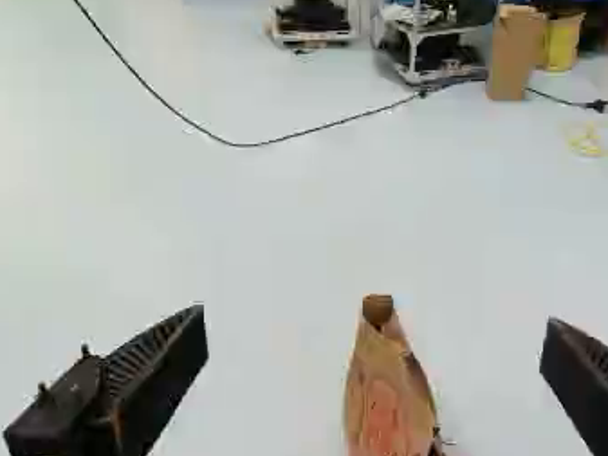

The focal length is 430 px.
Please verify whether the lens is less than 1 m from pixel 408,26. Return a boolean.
False

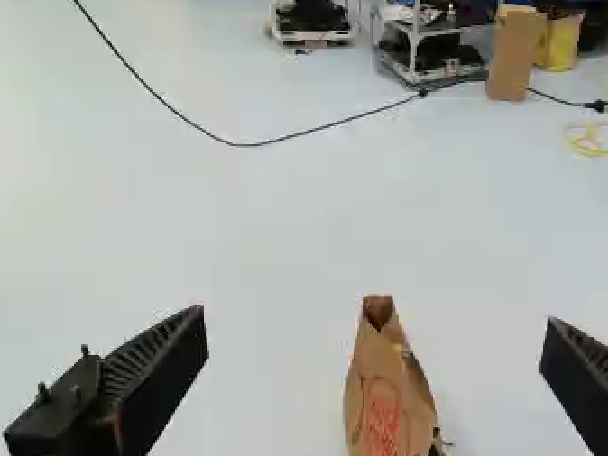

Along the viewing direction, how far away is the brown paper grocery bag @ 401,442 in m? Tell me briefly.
Roughly 0.73 m.

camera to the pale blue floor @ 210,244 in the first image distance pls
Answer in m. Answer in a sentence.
The pale blue floor @ 210,244 in the first image sits about 1.51 m away.

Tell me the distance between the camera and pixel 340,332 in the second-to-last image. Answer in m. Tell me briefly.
Maybe 1.19 m.

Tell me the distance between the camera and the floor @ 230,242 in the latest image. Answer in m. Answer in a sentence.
The camera is 1.51 m from the floor @ 230,242 in the latest image.

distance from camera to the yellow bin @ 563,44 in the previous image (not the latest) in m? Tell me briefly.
Close to 2.41 m.

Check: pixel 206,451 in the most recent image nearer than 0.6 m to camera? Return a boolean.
False

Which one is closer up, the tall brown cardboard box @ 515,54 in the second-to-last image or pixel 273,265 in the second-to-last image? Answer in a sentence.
That would be pixel 273,265 in the second-to-last image.

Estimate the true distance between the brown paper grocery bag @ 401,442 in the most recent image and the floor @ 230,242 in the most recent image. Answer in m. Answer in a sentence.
It comes to 0.94 m.

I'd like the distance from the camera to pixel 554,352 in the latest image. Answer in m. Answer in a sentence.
It's roughly 0.16 m from the lens.

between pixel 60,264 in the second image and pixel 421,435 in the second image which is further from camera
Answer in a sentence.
The farther one is pixel 60,264 in the second image.

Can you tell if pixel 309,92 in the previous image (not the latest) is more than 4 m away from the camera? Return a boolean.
False

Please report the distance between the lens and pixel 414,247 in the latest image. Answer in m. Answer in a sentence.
It's roughly 1.42 m from the lens.

